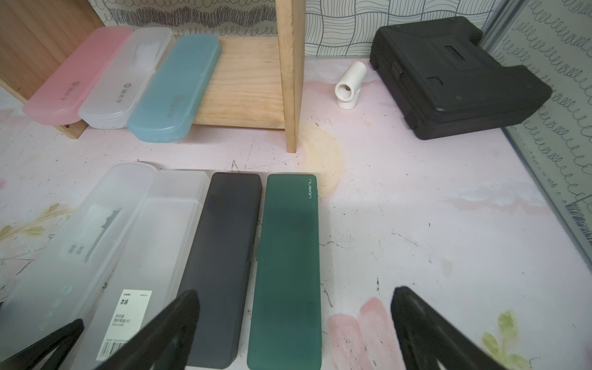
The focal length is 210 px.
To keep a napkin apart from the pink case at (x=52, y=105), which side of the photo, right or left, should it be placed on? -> right
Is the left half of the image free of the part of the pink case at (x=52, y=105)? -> no
